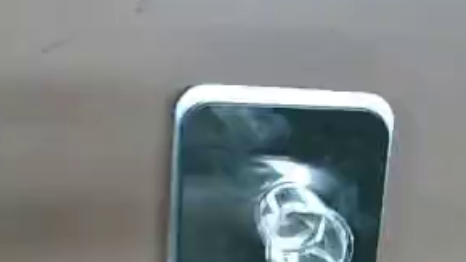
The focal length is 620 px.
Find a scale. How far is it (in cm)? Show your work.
Position in the image: (280, 169)
Opposite edges: (168, 224), (379, 235)
Apparent size = √((379 - 168)² + (235 - 224)²) = 211 px
Physical size ≈ 14.1 cm
Depth = focal length × physical size / apparent size = 620 × 14.1 / 211 = 41.4 cm
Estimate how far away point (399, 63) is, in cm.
42.5
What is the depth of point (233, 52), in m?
0.42
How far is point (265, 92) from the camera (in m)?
0.40
